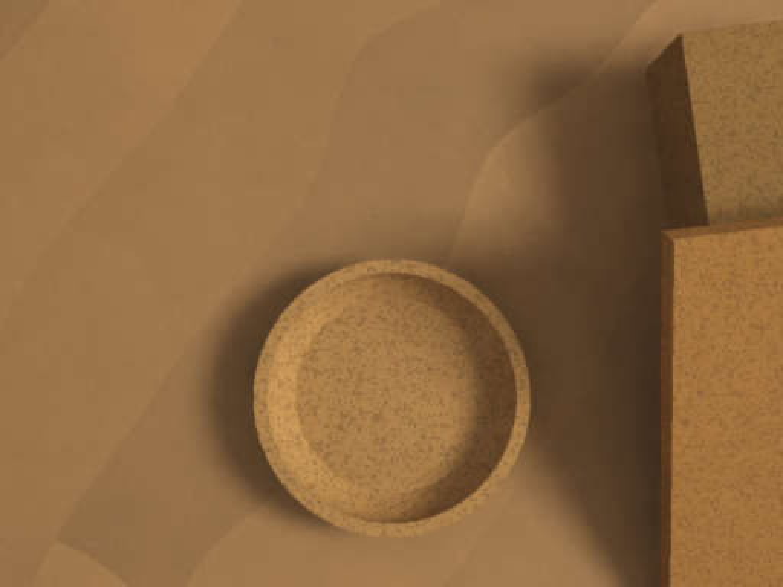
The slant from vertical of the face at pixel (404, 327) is 90 degrees.
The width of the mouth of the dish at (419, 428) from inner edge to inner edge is 7.4 cm.
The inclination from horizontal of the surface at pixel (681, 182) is 90 degrees.
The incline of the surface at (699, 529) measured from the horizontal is 24 degrees.
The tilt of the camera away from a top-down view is 3 degrees.
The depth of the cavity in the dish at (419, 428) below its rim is 1.0 cm.
